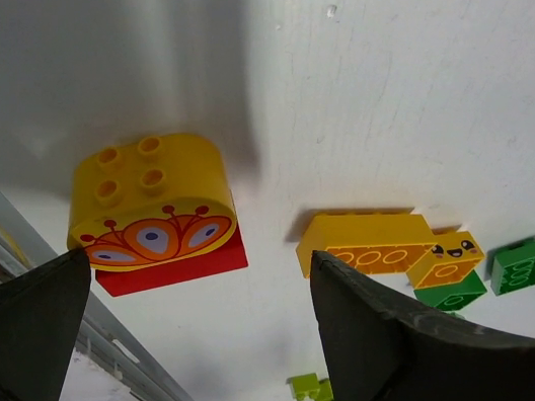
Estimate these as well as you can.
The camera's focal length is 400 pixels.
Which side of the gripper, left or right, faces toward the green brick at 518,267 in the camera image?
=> Right
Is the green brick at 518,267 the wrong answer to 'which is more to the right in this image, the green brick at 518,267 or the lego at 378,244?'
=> No
